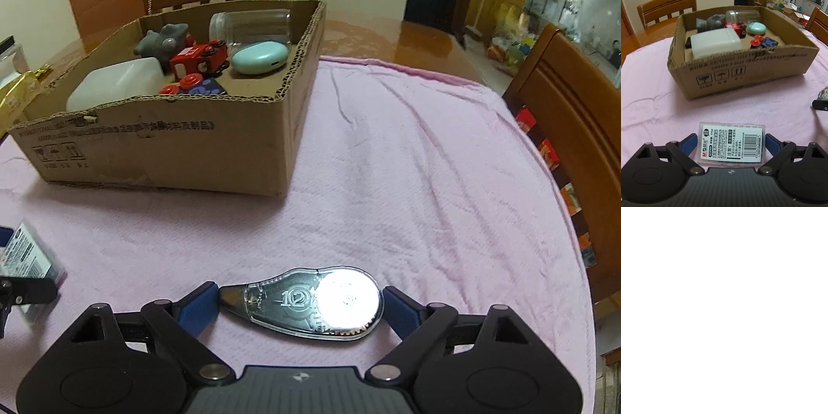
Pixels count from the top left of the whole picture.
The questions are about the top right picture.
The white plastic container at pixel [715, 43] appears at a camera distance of seventeen centimetres.
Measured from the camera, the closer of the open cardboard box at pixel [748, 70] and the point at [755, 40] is the open cardboard box at pixel [748, 70].
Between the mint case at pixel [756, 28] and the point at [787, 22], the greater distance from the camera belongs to the mint case at pixel [756, 28].
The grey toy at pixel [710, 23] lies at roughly twenty-three centimetres from the camera.
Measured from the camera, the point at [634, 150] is fifteen centimetres away.
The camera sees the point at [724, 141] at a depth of fourteen centimetres.
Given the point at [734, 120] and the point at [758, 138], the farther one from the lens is the point at [734, 120].
